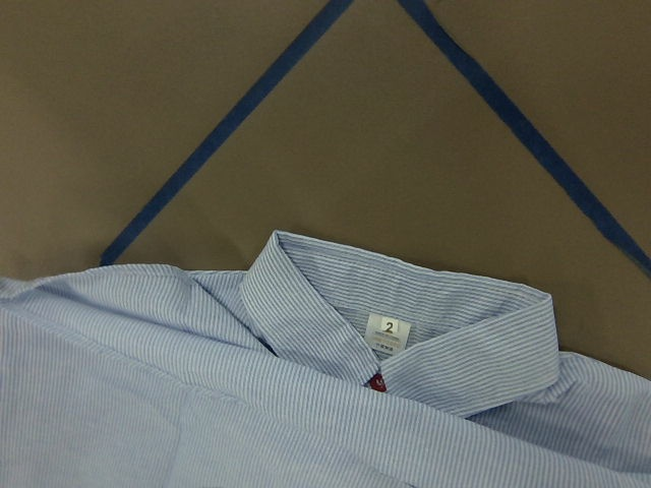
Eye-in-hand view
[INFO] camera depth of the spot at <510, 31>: 24.4 cm.
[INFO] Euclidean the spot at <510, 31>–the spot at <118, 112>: 23.5 cm.
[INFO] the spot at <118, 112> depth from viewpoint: 29.8 cm.
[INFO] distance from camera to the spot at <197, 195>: 29.8 cm.
